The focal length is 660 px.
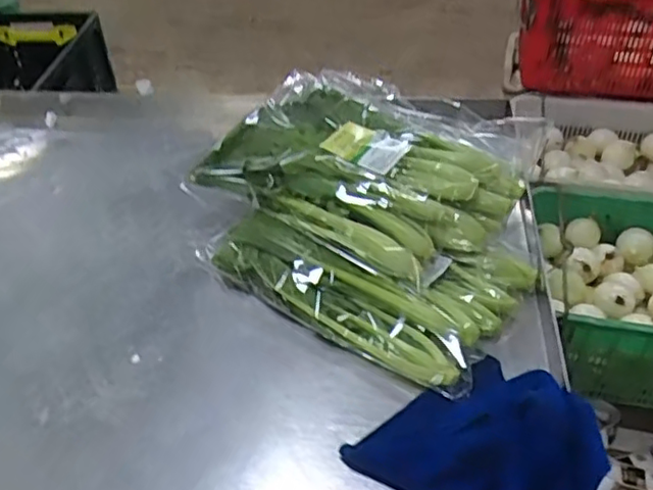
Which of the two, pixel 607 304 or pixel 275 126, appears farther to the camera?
pixel 607 304

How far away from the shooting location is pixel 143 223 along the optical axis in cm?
87.0

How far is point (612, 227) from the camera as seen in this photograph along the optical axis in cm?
152.7

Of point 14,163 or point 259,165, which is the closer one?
point 259,165

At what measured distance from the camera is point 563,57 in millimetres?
1803

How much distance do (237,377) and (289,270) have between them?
138mm

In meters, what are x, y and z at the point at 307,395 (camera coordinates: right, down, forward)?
(-0.018, 0.146, 0.639)

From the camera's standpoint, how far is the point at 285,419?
617 mm

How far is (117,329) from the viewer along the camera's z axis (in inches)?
28.68

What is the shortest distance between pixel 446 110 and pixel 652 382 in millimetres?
758

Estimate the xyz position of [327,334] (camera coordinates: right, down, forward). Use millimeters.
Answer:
(1, 93, 686)

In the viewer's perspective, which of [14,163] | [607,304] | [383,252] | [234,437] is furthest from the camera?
[607,304]

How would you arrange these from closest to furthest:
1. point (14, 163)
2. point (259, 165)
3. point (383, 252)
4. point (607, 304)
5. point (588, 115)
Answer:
point (383, 252) < point (259, 165) < point (14, 163) < point (607, 304) < point (588, 115)

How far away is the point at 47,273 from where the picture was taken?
32.01 inches

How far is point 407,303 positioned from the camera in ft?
2.230

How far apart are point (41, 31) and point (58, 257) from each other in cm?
114.3

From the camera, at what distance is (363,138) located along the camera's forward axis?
787 millimetres

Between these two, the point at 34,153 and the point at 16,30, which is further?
the point at 16,30

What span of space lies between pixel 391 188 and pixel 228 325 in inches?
9.19

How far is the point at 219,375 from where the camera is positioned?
666 millimetres

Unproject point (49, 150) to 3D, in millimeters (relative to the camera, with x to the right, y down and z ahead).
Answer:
(-430, -147, 1025)

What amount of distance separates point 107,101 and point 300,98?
431 mm

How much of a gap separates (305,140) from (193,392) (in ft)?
1.083
